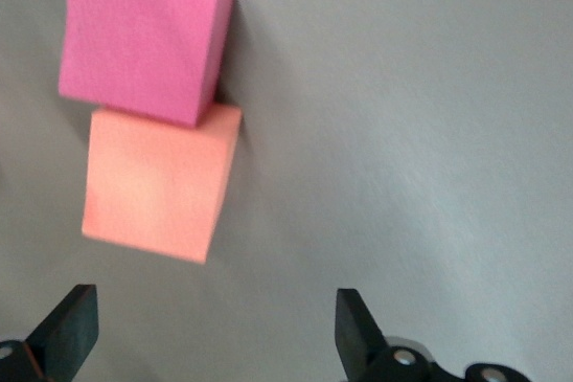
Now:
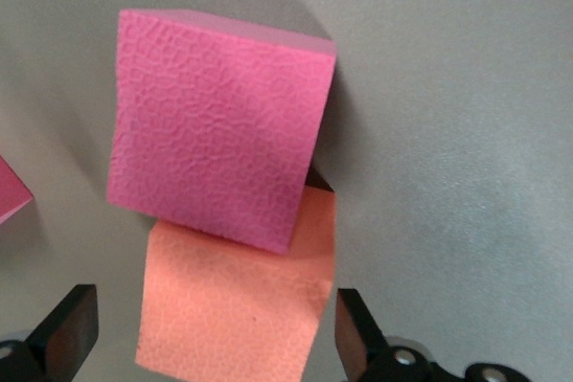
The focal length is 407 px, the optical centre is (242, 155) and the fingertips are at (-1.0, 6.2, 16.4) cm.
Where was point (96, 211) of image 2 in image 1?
[45, 138]
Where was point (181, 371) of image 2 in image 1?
[118, 232]
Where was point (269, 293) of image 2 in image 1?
[184, 158]
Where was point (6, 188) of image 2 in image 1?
out of view
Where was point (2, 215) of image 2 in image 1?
out of view
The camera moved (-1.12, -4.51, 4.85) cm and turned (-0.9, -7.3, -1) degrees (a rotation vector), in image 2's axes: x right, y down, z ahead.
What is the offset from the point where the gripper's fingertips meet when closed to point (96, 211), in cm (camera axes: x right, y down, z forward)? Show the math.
In image 1: (45, 138)
Lens distortion: small
With the camera's turn undone = (45, 138) rotated by (0.9, 7.3, 1) degrees = (106, 130)
Shift in y = 130 - 211 = -81 px
Pixels from centre = 130 - 155 = -25 px
Depth = (focal length × move down - pixels from centre × move ahead) / shift = (407 × (-4.51) - (-25) × 4.85) / (-81) = (-1835.57 - (-121.25)) / (-81) = -1714.32 / (-81) = 21.2 cm
Right of the camera = (x - centre x) × depth / focal length = (96 - 242) × 21.2 / 407 = -7.6 cm
Down from the camera = (y - centre y) × depth / focal length = (211 - 155) × 21.2 / 407 = 2.9 cm
Offset = (right, down, depth) - fingertips = (-7.6, 2.9, 21.2) - (-1.0, 6.2, 16.4) = (-6.6, -3.3, 4.8) cm
Is that point where the fingertips would close? no
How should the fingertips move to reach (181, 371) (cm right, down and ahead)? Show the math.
In image 1: (118, 232)
Lens distortion: small
With the camera's turn undone = (118, 232) rotated by (0.9, 7.3, 1) degrees = (172, 222)
Shift in y = 222 - 371 = -149 px
Pixels from centre = 222 - 155 = 67 px
Depth = (focal length × move down - pixels from centre × move ahead) / shift = (407 × (-4.51) - 67 × 4.85) / (-149) = (-1835.57 - 324.95) / (-149) = -2160.52 / (-149) = 14.5 cm
Right of the camera = (x - centre x) × depth / focal length = (181 - 242) × 14.5 / 407 = -2.2 cm
Down from the camera = (y - centre y) × depth / focal length = (371 - 155) × 14.5 / 407 = 7.7 cm
Offset = (right, down, depth) - fingertips = (-2.2, 7.7, 14.5) - (-1.0, 6.2, 16.4) = (-1.2, 1.5, -1.9) cm
Is that point where the fingertips would close? maybe
